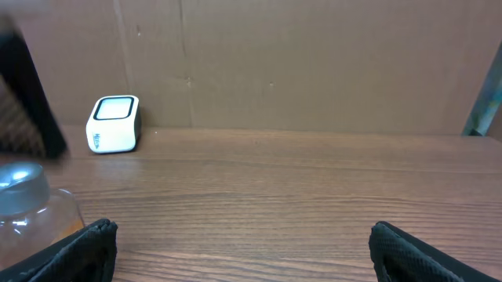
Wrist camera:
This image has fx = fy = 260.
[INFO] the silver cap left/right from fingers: 6 inches left.
